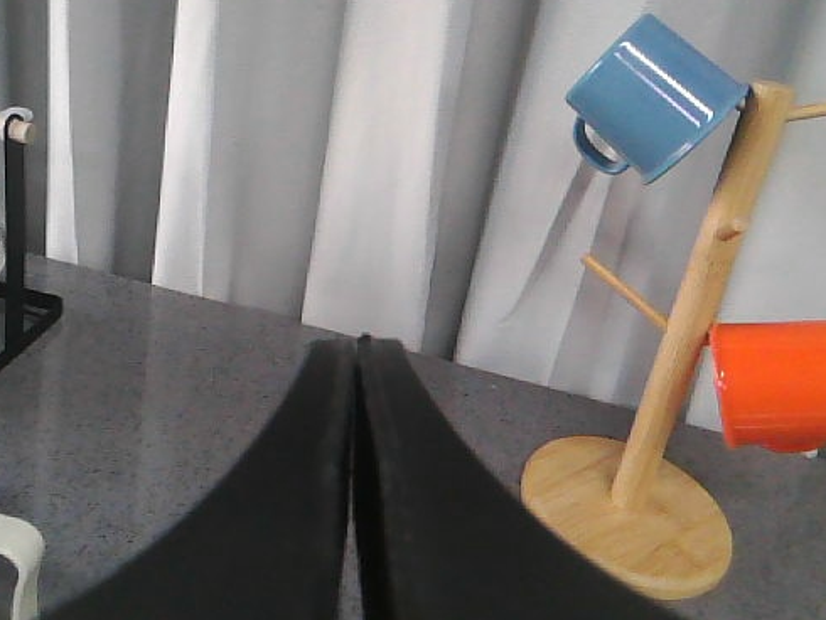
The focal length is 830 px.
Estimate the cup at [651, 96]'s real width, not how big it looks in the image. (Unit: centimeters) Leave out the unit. 6.5
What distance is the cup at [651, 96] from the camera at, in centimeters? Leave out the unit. 42.8
